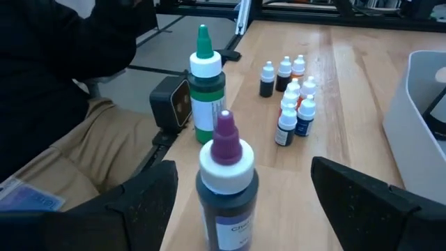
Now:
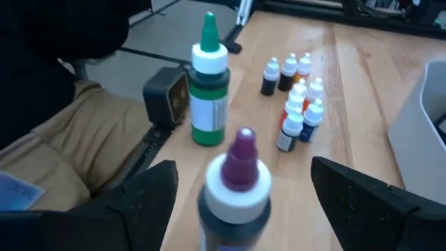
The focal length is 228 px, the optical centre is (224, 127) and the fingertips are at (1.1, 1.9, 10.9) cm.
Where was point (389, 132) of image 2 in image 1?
[383, 122]
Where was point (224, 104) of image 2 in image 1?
[222, 105]
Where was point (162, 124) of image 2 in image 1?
[168, 128]
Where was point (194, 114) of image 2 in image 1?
[196, 116]
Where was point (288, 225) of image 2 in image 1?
[285, 210]
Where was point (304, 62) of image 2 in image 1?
[299, 63]
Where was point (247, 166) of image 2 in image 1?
[230, 141]
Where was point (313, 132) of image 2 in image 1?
[309, 126]
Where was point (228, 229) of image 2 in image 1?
[222, 200]
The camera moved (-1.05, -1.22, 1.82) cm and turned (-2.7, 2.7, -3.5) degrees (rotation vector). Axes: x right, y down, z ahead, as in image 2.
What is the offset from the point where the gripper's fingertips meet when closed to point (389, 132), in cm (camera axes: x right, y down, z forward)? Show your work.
Same point in image 1: (383, 122)
Lens distortion: small
Without the rotation = (383, 122) rotated by (2.7, -2.7, 3.5) degrees = (368, 121)
Shift in x = 368 - 389 = -21 px
Pixels from centre = 368 - 224 = 144 px
Depth = (focal length * move right - pixels from centre * move ahead) / shift = (228 * (-1.05) - 144 * 1.82) / (-21) = (-239.4 - 262.08) / (-21) = -501.48 / (-21) = 23.9 cm
Right of the camera: about 17.5 cm
Down from the camera: about 0.5 cm
Offset = (right, down, depth) - fingertips = (17.5, 0.5, 23.9) - (1.1, 1.9, 10.9) = (16.4, -1.4, 13.0) cm
Is that point where the fingertips would close? no
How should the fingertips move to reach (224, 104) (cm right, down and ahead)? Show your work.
Same point in image 1: (222, 105)
Lens distortion: small
Without the rotation = (222, 105) rotated by (2.7, -2.7, 3.5) degrees = (213, 94)
Shift in x = 213 - 224 = -11 px
Pixels from centre = 213 - 224 = -11 px
Depth = (focal length * move right - pixels from centre * move ahead) / shift = (228 * (-1.05) - (-11) * 1.82) / (-11) = (-239.4 - (-20.02)) / (-11) = -219.38 / (-11) = 19.9 cm
Right of the camera = (x - centre x) * depth / focal length = (224 - 224) * 19.9 / 228 = 0.0 cm
Down from the camera = (y - centre y) * depth / focal length = (104 - 127) * 19.9 / 228 = -2.0 cm
Offset = (right, down, depth) - fingertips = (0.0, -2.0, 19.9) - (1.1, 1.9, 10.9) = (-1.1, -3.9, 9.0) cm
Is that point where the fingertips would close? no
